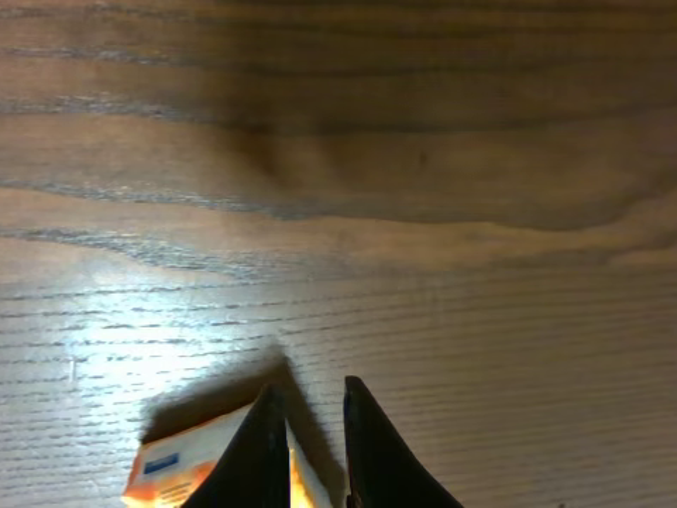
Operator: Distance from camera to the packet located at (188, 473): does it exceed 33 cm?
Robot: no
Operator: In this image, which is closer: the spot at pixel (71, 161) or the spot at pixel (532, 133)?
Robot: the spot at pixel (71, 161)
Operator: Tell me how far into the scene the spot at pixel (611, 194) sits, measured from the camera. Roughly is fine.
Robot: 17 cm
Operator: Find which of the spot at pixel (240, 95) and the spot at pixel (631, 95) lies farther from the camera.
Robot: the spot at pixel (631, 95)
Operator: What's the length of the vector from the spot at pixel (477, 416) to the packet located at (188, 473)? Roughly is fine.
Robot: 11 cm
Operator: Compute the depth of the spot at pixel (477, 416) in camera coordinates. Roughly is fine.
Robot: 18 cm
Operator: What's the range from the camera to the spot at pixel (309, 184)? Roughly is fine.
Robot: 15 cm
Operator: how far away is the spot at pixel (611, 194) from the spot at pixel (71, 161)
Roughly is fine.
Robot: 18 cm
